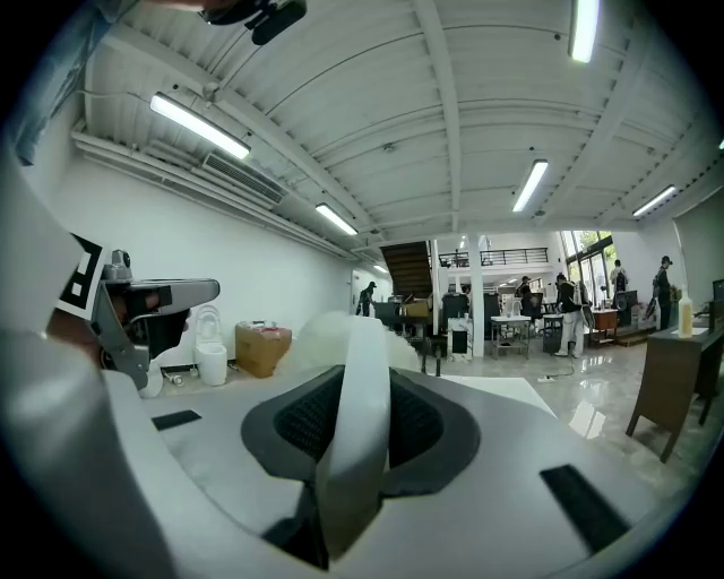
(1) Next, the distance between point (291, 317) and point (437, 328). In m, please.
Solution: Approximately 3.246 m
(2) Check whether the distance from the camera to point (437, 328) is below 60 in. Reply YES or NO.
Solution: NO
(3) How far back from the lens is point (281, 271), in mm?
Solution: Approximately 3306 mm
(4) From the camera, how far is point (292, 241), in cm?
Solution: Approximately 359.0 cm
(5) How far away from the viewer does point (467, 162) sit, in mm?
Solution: Approximately 1757 mm
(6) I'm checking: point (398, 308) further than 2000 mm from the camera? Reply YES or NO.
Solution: YES
